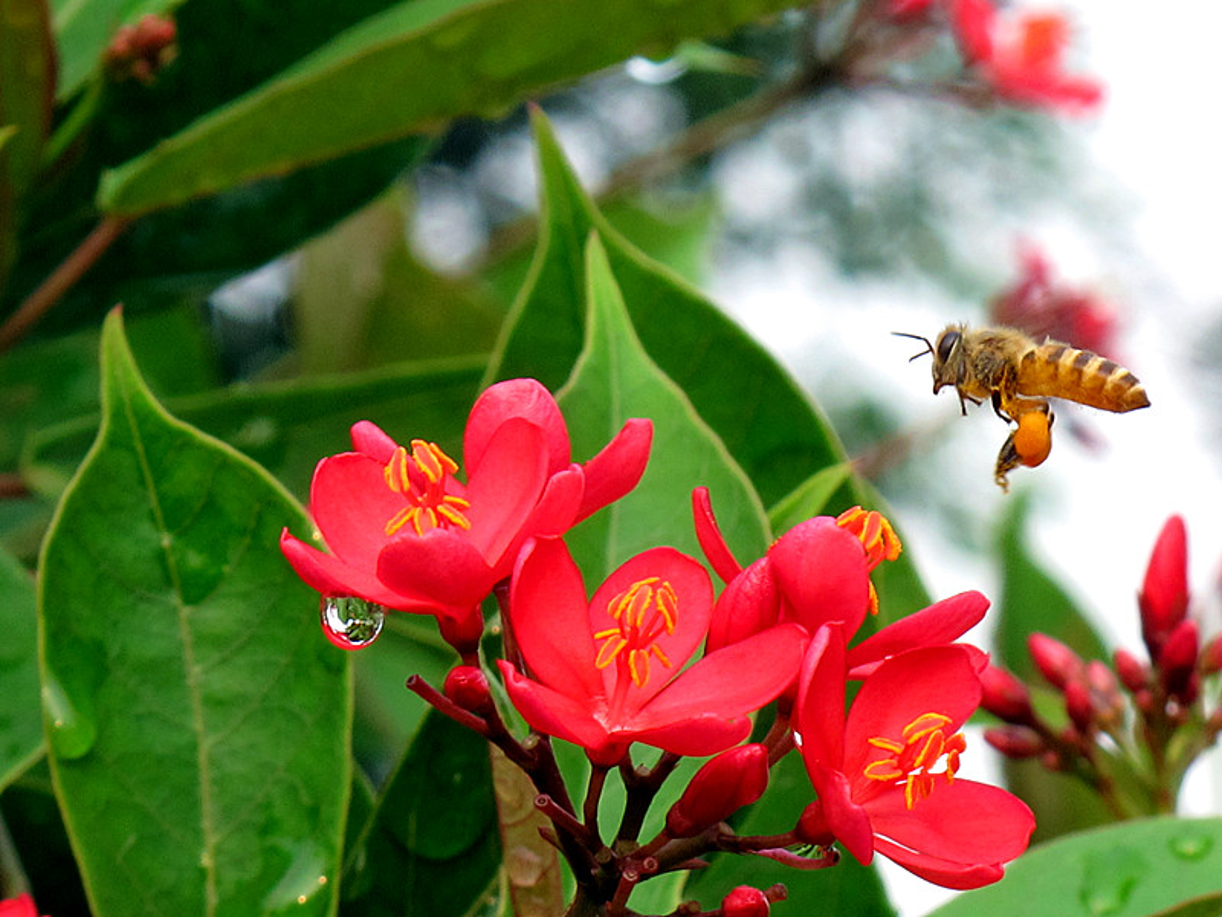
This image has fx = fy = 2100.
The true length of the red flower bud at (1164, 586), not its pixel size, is 1.0 cm.
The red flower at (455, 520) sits 11.3 cm from the camera.
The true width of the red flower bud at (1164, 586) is 0.3 cm.
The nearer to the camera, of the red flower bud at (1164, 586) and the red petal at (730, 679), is the red petal.
